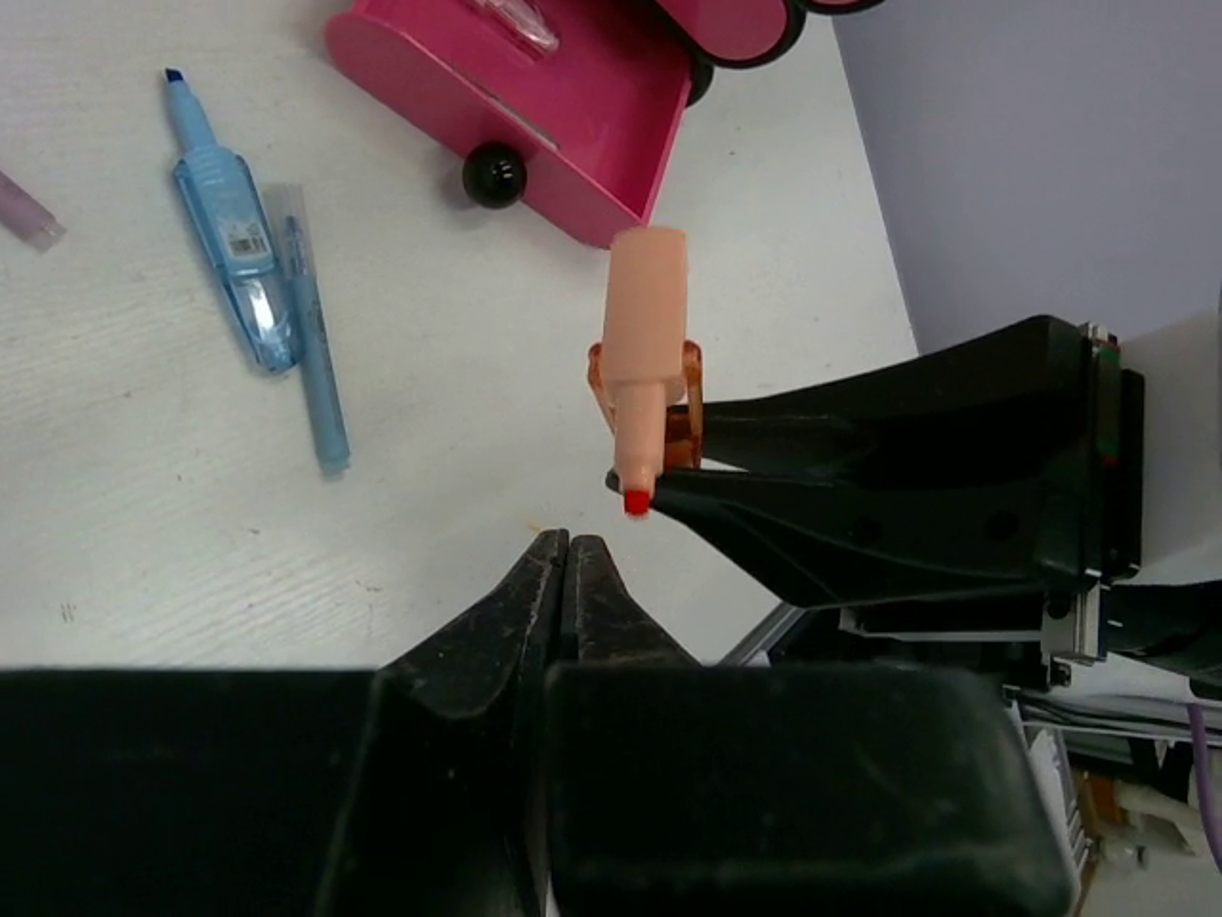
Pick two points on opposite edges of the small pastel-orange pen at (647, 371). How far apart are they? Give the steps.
Actual size ≈ 1.8 cm
Edges: (602, 369), (683, 373)
Size in the image = sqrt((683 - 602)^2 + (373 - 369)^2) = 81 px
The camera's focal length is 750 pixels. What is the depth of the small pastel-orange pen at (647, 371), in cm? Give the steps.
Distance from the camera = focal length * actual size / size in the image = 750 * 1.8 / 81 = 16.7 cm
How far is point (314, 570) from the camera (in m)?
0.31
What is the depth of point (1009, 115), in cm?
61.1
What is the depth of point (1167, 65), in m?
0.54
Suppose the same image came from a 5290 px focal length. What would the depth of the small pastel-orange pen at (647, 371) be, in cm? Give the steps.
Distance from the camera = focal length * actual size / size in the image = 5290 * 1.8 / 81 = 117.6 cm
